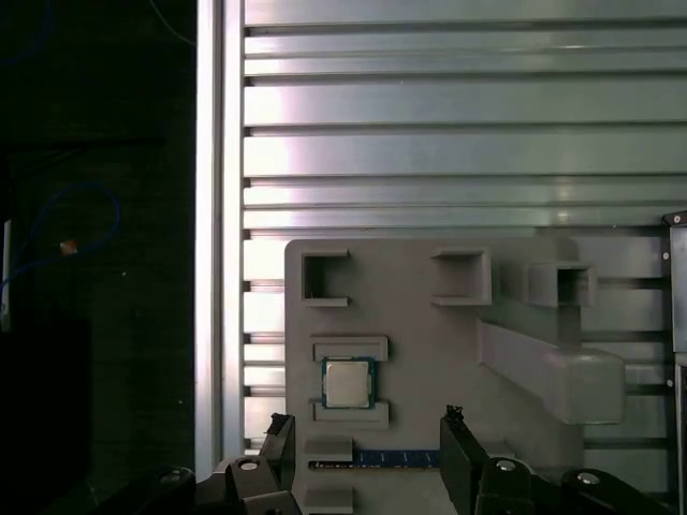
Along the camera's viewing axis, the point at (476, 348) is three hundred thirteen millimetres out.
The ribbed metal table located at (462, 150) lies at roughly three hundred twenty-four millimetres from the camera.
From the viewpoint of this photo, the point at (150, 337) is one thousand one hundred eighty-eight millimetres away.
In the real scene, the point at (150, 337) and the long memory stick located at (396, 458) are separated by one thousand sixty-five millimetres, point to point.
